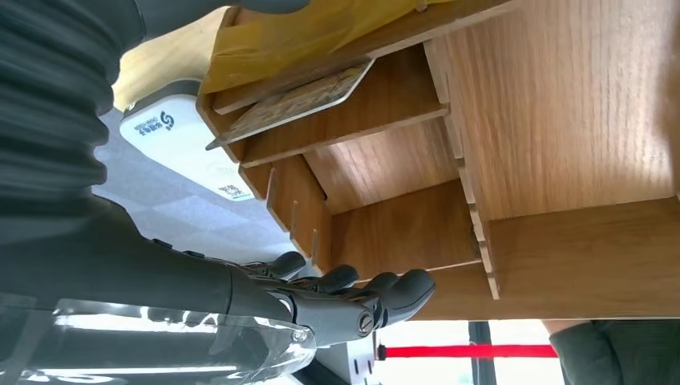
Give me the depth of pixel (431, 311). ~0.225 metres
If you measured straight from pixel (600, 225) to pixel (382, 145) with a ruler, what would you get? ~0.138 metres
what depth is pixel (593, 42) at ~0.151 metres
